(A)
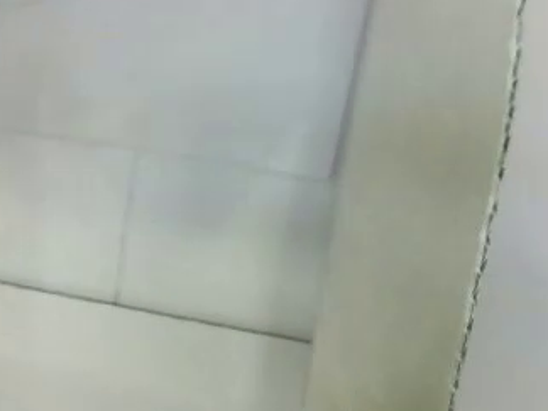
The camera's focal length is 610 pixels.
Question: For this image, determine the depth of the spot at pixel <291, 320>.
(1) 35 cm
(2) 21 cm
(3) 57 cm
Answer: (1) 35 cm

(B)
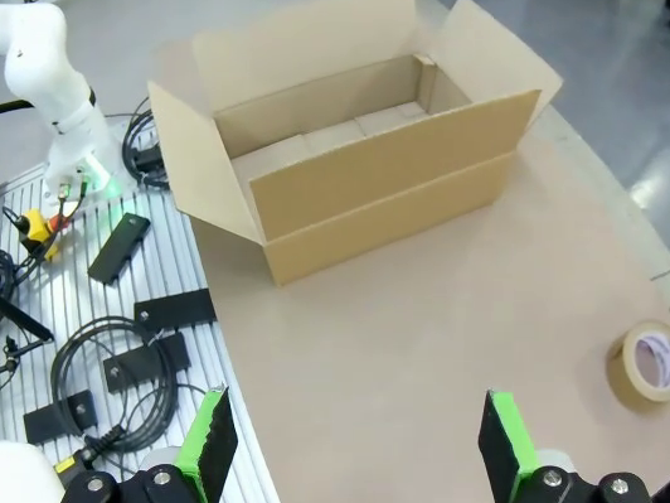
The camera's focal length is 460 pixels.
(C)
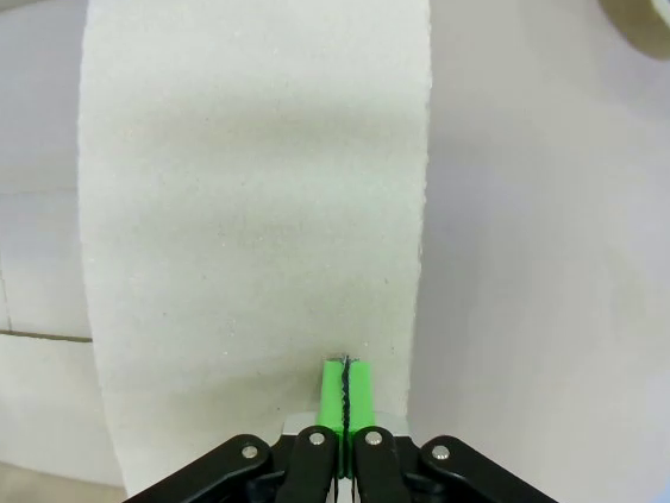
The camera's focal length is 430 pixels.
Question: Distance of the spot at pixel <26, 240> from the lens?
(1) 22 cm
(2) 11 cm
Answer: (1) 22 cm

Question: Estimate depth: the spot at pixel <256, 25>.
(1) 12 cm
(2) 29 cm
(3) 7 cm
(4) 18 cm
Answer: (1) 12 cm

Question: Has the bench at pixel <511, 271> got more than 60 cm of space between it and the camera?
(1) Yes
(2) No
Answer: (2) No

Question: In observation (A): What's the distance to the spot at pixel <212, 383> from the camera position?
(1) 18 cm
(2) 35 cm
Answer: (2) 35 cm

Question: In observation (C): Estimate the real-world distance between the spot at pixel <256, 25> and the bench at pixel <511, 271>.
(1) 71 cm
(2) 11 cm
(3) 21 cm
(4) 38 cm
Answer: (3) 21 cm

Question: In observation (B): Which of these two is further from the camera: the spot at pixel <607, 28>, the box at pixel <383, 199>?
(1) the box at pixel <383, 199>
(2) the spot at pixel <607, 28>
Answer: (2) the spot at pixel <607, 28>

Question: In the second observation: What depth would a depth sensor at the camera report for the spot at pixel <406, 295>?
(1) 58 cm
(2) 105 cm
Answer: (1) 58 cm

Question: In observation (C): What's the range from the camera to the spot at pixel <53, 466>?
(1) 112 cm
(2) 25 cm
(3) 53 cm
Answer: (2) 25 cm

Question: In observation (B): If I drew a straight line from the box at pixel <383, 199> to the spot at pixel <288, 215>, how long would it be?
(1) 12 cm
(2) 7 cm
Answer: (1) 12 cm

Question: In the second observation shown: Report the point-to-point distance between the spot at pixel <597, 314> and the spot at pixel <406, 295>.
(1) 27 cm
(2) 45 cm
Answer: (1) 27 cm

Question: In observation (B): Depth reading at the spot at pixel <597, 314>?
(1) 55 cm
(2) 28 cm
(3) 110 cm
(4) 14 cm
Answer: (1) 55 cm

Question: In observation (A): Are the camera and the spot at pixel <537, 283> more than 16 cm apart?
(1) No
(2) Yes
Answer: (2) Yes

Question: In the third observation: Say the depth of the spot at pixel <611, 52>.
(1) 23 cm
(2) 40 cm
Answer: (1) 23 cm

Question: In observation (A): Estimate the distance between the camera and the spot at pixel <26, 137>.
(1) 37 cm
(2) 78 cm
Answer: (1) 37 cm

